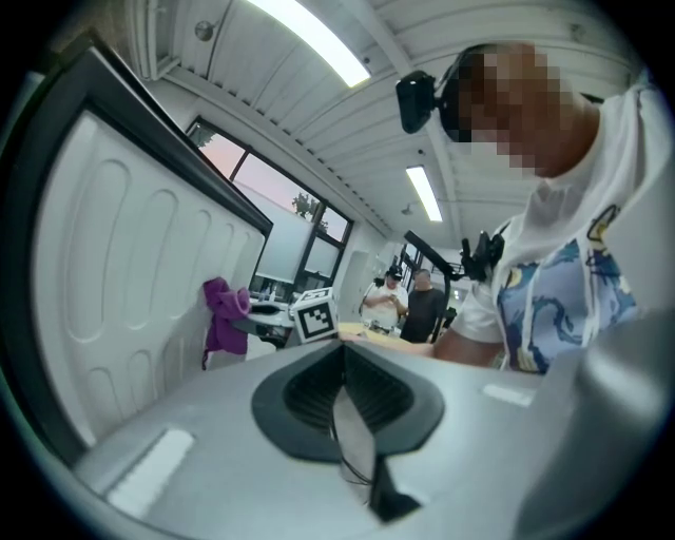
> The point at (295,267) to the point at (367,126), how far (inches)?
90.7 inches
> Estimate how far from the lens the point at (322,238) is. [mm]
3020 millimetres
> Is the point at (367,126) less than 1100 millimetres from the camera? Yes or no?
no
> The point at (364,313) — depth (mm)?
1673 millimetres
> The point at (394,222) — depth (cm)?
342.4 centimetres
